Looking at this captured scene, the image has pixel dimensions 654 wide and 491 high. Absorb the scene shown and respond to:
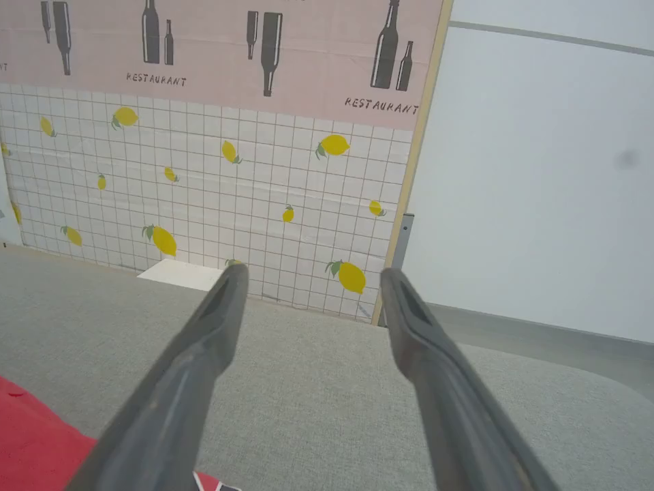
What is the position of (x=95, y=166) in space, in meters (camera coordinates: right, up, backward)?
(-0.704, 0.240, -0.972)

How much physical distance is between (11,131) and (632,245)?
1.922 metres

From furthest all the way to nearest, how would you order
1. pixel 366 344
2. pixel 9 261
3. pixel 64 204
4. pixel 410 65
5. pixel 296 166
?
pixel 64 204
pixel 296 166
pixel 410 65
pixel 9 261
pixel 366 344

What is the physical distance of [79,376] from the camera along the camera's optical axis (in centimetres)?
29.8

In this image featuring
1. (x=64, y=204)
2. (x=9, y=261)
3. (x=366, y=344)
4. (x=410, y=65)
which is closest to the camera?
(x=366, y=344)

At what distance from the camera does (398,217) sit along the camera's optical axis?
0.908m

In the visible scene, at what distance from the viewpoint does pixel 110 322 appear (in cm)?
38.1

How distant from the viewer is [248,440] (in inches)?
10.77

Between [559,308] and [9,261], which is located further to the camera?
[559,308]

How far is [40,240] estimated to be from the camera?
3.626 ft

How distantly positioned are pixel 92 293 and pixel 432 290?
3.243 ft

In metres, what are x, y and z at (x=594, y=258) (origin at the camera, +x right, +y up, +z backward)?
(0.798, -0.038, -1.052)

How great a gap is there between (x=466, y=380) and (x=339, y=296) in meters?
0.945

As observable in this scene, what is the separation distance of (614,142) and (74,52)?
1497 mm

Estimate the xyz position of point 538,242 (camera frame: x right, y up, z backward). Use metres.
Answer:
(0.636, 0.009, -1.058)

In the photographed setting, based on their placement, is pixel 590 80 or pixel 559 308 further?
pixel 559 308

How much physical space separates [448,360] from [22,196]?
1.456 metres

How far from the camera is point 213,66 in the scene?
83.7 cm

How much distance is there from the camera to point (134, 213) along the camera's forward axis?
1011mm

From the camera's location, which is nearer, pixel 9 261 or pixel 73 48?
pixel 9 261

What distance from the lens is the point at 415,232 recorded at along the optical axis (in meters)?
1.098

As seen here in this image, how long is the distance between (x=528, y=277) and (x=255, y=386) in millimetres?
1041

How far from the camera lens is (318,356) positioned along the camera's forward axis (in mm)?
389
